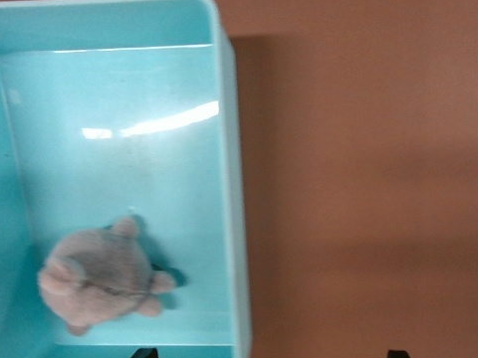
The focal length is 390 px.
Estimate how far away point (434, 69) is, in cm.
34.1
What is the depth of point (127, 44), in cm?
33.8
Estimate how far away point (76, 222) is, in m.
0.39
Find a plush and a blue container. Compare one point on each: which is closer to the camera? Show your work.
Plush: pixel (98, 276), depth ≈ 32.6 cm
Blue container: pixel (107, 119), depth ≈ 36.2 cm
Compare the depths: 32.6 < 36.2
Closer: plush
